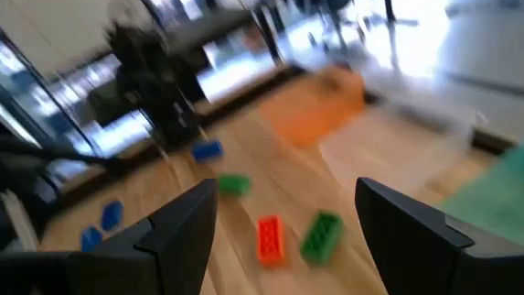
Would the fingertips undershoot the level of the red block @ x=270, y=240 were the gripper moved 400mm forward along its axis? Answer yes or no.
No.
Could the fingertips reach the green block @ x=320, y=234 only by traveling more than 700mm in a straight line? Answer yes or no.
No.
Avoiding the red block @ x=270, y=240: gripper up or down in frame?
Up.
